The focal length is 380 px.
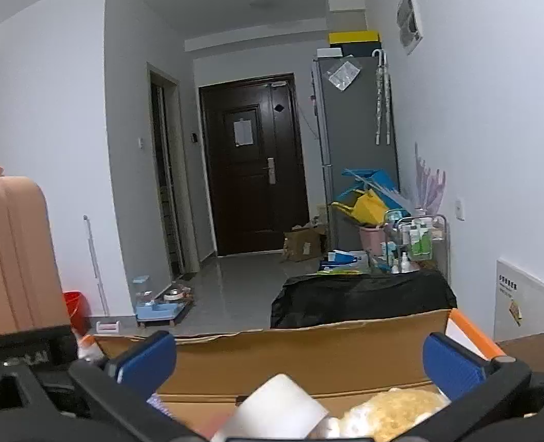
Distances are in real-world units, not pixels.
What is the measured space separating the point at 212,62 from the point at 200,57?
17.1cm

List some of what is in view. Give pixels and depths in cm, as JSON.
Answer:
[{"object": "white foam cylinder", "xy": [275, 408], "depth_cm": 15.3}]

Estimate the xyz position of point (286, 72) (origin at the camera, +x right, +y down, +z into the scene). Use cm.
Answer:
(15.6, -178.7, 435.6)

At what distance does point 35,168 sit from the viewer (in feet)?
8.133

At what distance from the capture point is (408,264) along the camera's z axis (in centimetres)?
170.7

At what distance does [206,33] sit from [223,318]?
3.251m

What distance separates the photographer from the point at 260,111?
14.680ft

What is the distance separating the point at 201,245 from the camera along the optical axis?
427.4cm

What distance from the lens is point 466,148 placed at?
1.354 meters

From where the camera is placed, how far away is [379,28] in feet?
8.492

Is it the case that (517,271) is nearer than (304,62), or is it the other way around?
(517,271)

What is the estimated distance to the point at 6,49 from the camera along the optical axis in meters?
2.401

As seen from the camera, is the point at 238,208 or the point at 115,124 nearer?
the point at 115,124

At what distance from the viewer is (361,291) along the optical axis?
0.975 metres

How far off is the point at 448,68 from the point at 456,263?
86.9 centimetres

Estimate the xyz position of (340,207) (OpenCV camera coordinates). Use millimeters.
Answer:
(453, -92, 2526)

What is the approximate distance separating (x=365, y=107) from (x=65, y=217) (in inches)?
91.59

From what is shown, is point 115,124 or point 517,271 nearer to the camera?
point 517,271
